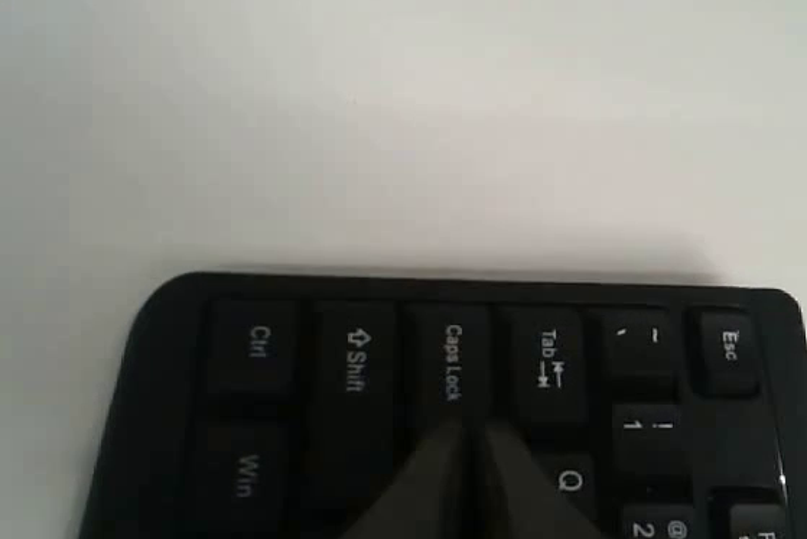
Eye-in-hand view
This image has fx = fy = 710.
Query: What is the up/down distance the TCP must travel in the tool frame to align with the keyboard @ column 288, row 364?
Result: 1.6 centimeters up.
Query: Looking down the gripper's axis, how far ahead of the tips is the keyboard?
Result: 2.1 centimeters.
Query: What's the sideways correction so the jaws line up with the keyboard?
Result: 3.4 centimeters to the left.
